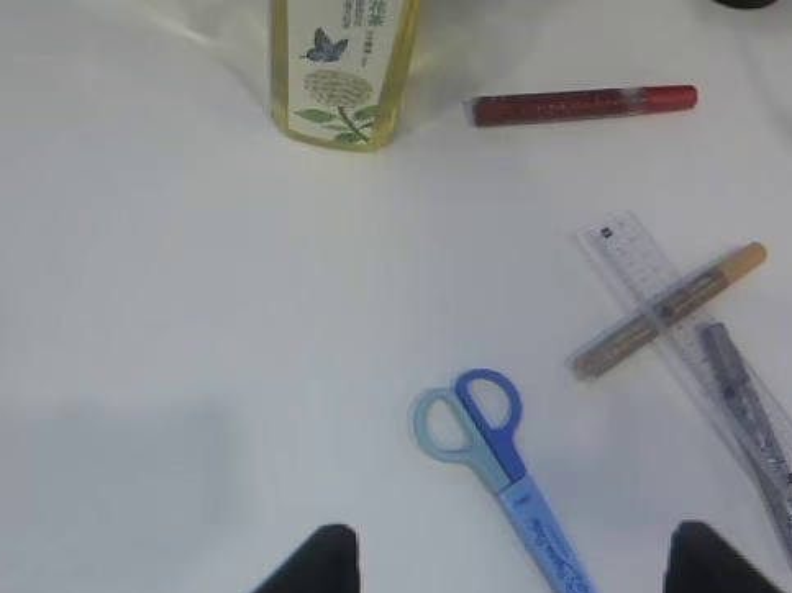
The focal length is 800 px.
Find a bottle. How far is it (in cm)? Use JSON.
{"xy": [340, 49], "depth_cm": 32.9}
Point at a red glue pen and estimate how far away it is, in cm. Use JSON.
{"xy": [581, 105], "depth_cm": 43.1}
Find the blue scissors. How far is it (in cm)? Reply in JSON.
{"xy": [489, 451], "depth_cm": 36.0}
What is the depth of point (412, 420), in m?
0.361
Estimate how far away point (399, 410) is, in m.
0.361
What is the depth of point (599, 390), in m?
0.390
